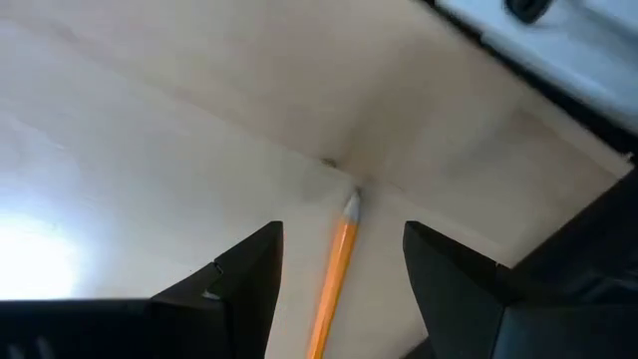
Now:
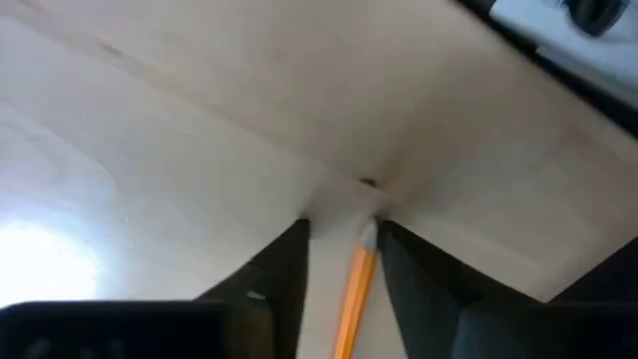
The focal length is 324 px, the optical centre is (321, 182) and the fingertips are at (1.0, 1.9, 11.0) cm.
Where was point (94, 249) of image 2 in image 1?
[62, 232]
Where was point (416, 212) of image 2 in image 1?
[375, 190]
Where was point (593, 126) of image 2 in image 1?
[535, 106]
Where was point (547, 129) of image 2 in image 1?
[495, 109]
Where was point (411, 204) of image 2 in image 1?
[370, 183]
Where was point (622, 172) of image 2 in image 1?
[564, 149]
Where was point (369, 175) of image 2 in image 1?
[329, 156]
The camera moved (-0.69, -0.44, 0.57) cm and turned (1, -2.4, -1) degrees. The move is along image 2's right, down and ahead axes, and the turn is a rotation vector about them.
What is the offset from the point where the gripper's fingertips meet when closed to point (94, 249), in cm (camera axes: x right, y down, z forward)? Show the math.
In image 1: (62, 232)
Lens distortion: small, but there's too little parallax to triangulate reliably
Estimated depth ≈ 10.0 cm
Right of the camera = (x - centre x) × depth / focal length = (94 - 321) × 10.0 / 324 = -7.0 cm
Down from the camera = (y - centre y) × depth / focal length = (249 - 182) × 10.0 / 324 = 2.1 cm
From the fingertips = (right, down, depth) - fingertips = (-7.0, 2.1, 10.0) - (1.0, 1.9, 11.0) = (-8.0, 0.2, -1.0) cm
Would the fingertips close on that exact spot? no
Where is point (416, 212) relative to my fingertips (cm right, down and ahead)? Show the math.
In image 1: (375, 190)
Lens distortion: small
With the camera's turn undone = (375, 190) rotated by (-1, 2.4, 1) degrees = (389, 197)
Shift in x = 389 - 416 = -27 px
Pixels from centre = 389 - 321 = 68 px
Depth = (focal length × move right - pixels from centre × move ahead) / shift = (324 × (-0.69) - 68 × 0.57) / (-27) = (-223.56 - 38.76) / (-27) = -262.32 / (-27) = 9.7 cm
Right of the camera = (x - centre x) × depth / focal length = (416 - 321) × 9.7 / 324 = 2.8 cm
Down from the camera = (y - centre y) × depth / focal length = (212 - 182) × 9.7 / 324 = 0.9 cm
From the fingertips = (right, down, depth) - fingertips = (2.8, 0.9, 9.7) - (1.0, 1.9, 11.0) = (1.8, -1.0, -1.3) cm
Would the fingertips close on that exact spot? maybe
